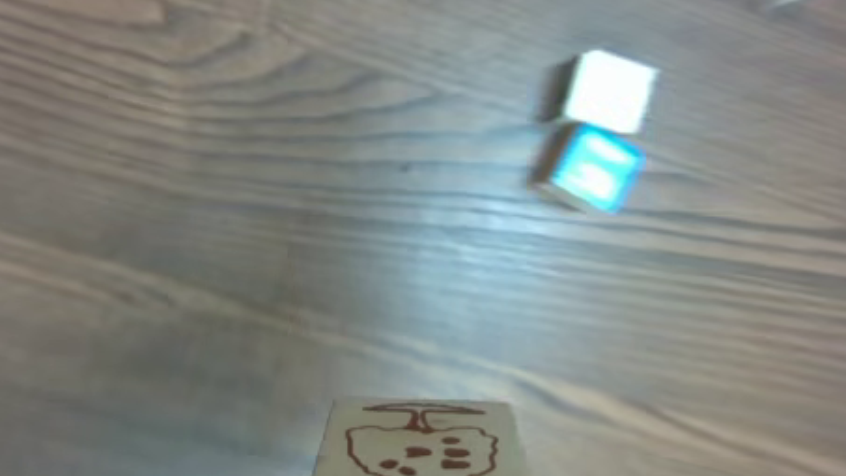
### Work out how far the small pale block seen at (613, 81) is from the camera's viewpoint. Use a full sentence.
The distance between the lens and the small pale block seen at (613, 81) is 26.8 centimeters.

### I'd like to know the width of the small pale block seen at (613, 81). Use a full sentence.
The small pale block seen at (613, 81) is roughly 3.6 centimeters across.

